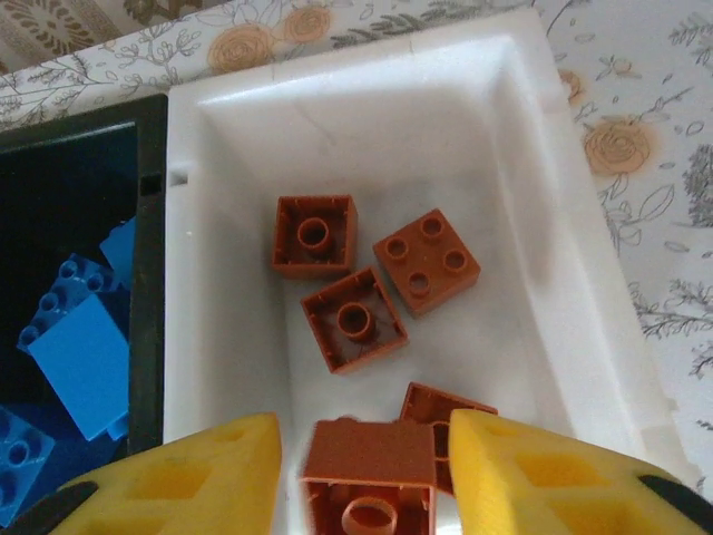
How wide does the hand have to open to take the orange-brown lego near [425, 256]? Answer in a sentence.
To fit around the orange-brown lego near [425, 256], the fingers should spread 3.2 cm.

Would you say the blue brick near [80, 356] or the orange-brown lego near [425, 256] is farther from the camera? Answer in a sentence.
As for the blue brick near [80, 356] and the orange-brown lego near [425, 256], the farther away is the orange-brown lego.

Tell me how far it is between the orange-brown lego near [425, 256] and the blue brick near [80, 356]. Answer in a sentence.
The direct distance between the orange-brown lego near [425, 256] and the blue brick near [80, 356] works out to 12.6 cm.

